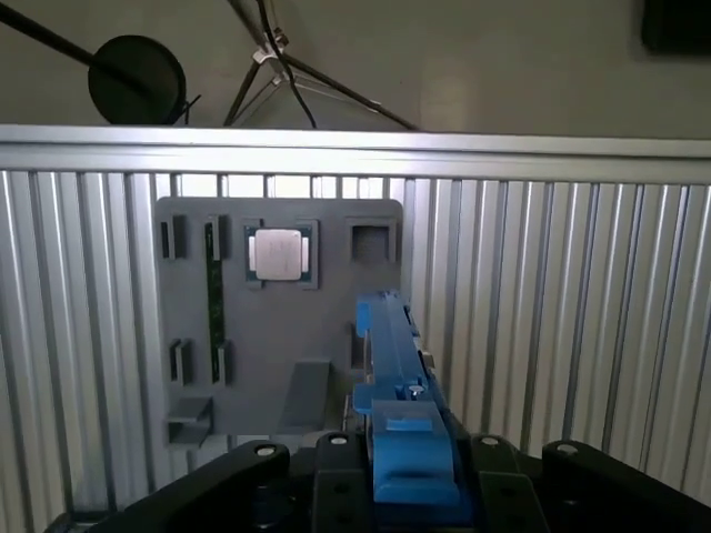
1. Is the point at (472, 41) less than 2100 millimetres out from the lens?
Yes
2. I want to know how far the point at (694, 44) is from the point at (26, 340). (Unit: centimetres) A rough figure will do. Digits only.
150
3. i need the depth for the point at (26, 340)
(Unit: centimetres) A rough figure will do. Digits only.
38
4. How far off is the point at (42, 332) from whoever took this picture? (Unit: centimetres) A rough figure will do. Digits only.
38
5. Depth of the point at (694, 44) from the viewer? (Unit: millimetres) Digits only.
1106
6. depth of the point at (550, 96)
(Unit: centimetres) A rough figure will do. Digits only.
113
